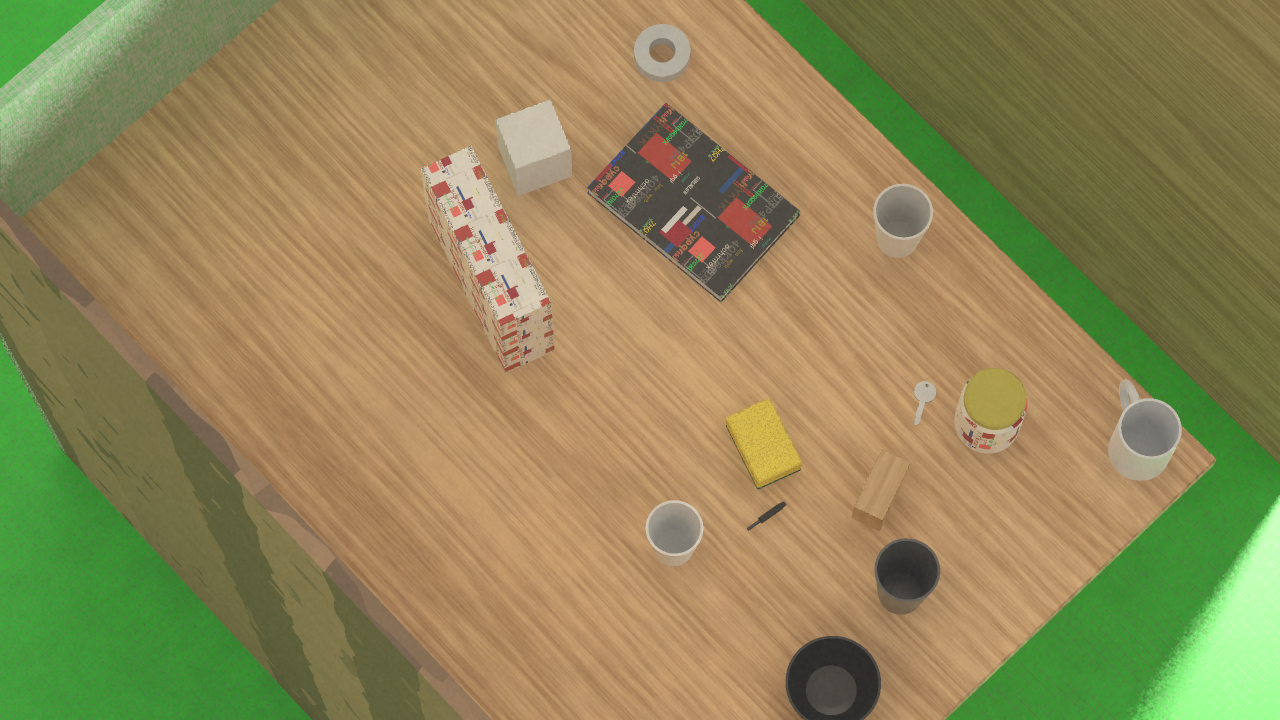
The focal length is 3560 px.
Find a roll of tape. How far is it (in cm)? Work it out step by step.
Location: (664, 68)
Endpoints: (662, 24), (662, 81)
Apparent size = 81 − 24 = 57 px
Actual size ≈ 7.1 cm
Distance from the camera = focal length × actual size / apparent size = 3560 × 7.1 / 57 = 443.4 cm
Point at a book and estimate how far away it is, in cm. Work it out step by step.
Location: (693, 202)
Endpoints: (625, 146), (761, 257)
Apparent size = √((761 − 625)² + (257 − 146)²) = 176 px
Actual size ≈ 21.2 cm
Distance from the camera = focal length × actual size / apparent size = 3560 × 21.2 / 176 = 428.8 cm
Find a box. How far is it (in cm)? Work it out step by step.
Location: (488, 259)
Endpoints: (439, 160), (537, 357)
Apparent size = √((537 − 439)² + (357 − 160)²) = 220 px
Actual size ≈ 26.3 cm
Distance from the camera = focal length × actual size / apparent size = 3560 × 26.3 / 220 = 425.6 cm
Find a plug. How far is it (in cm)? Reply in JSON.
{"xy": [768, 514], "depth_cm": 410.1}
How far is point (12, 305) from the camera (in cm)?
407.8
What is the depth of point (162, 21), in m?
4.092
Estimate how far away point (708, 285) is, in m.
4.173
